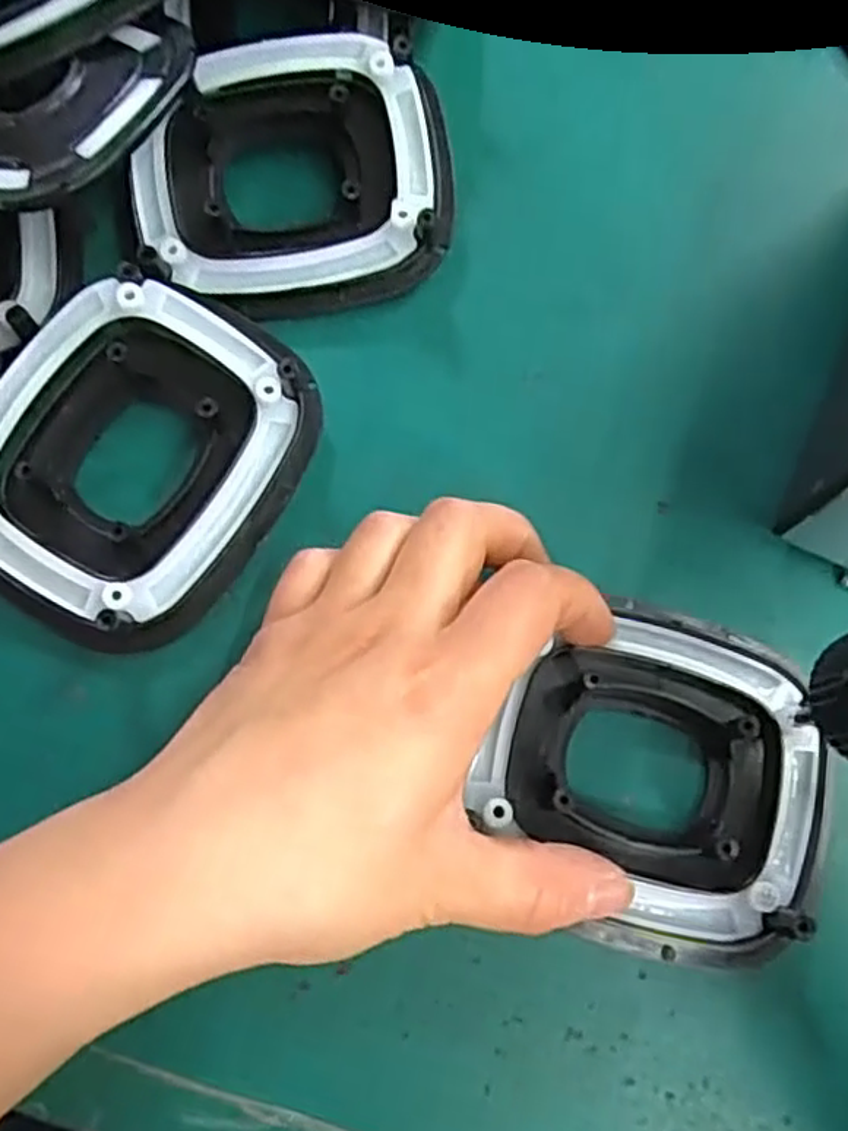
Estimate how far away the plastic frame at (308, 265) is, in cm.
28.9
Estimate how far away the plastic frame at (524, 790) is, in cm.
24.8
